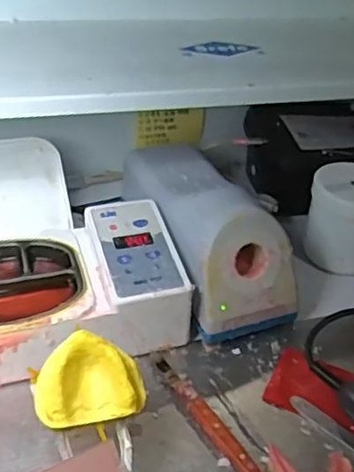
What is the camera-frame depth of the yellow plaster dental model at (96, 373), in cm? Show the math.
Edges: (32, 390), (146, 390)
Actual size across the view ≈ 6.8 cm
Size in pixels = 146 − 32 = 114 px
Focal length ≈ 600 px
Distance from the camera = focal length × actual size / size in pixels = 600 × 6.8 / 114 = 35.8 cm
